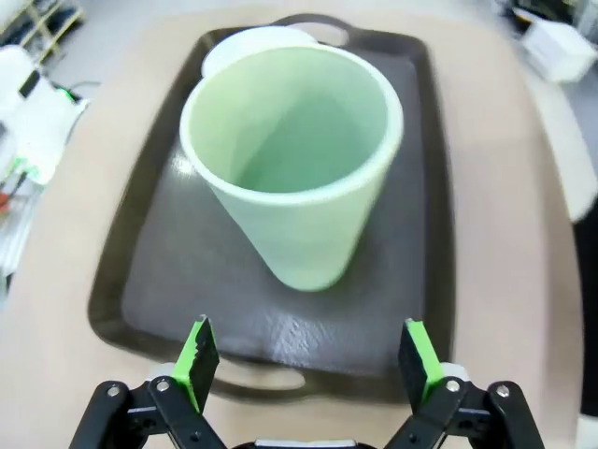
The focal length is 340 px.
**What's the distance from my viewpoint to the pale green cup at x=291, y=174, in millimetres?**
Around 220 millimetres.

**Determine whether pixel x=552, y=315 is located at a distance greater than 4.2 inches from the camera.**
Yes.

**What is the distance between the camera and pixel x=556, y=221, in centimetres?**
Around 26.6 centimetres.

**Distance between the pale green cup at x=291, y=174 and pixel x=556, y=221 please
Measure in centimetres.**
Around 26.0 centimetres.

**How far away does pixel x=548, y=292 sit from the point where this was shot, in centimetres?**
Around 24.0 centimetres.

